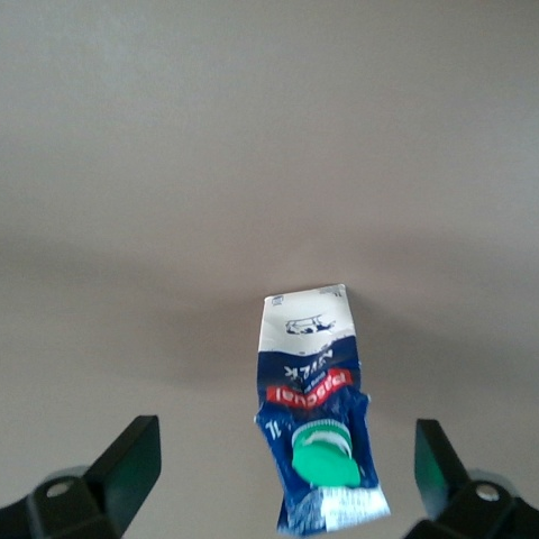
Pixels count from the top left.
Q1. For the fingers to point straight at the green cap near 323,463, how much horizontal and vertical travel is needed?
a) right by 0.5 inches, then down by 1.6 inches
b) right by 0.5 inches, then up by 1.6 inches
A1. a

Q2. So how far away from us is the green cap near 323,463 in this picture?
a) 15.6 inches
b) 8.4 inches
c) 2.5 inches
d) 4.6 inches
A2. b

